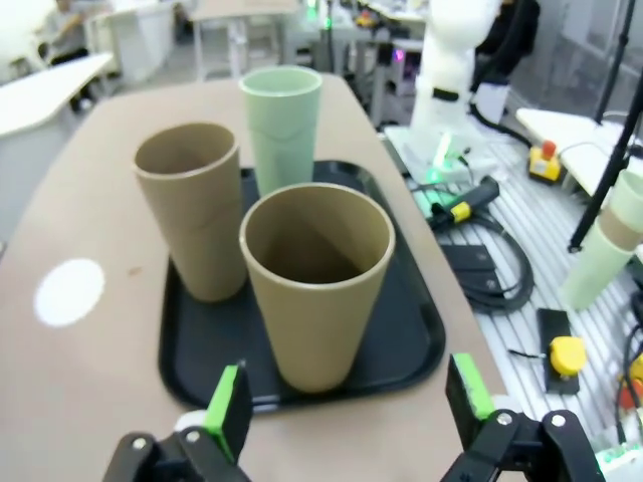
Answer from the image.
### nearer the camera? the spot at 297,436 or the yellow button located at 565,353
The spot at 297,436.

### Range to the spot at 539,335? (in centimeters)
Around 49.6 centimeters.

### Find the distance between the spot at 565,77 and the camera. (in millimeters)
Around 2382 millimeters.

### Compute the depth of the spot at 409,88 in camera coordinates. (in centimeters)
Around 272.6 centimeters.

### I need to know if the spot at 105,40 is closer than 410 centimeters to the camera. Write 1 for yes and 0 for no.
1

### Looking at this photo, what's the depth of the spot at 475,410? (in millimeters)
Around 95 millimeters.

